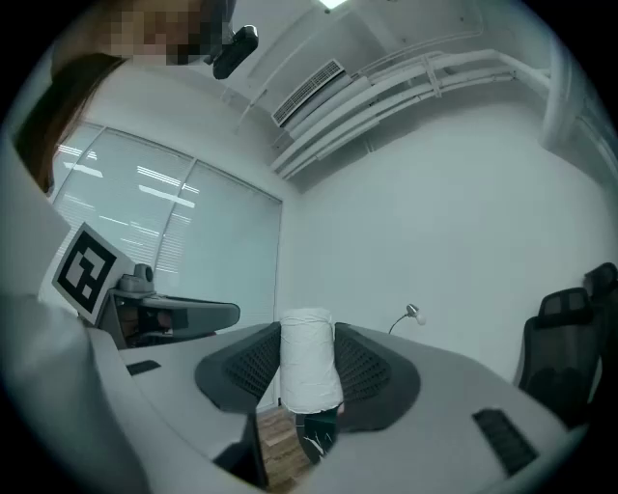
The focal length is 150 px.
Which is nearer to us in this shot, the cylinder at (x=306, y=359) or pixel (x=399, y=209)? the cylinder at (x=306, y=359)
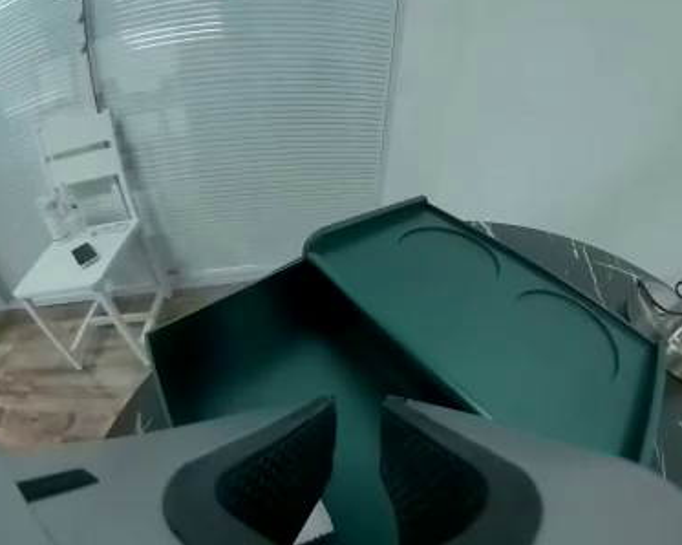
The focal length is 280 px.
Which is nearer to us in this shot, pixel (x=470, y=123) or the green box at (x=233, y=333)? the green box at (x=233, y=333)
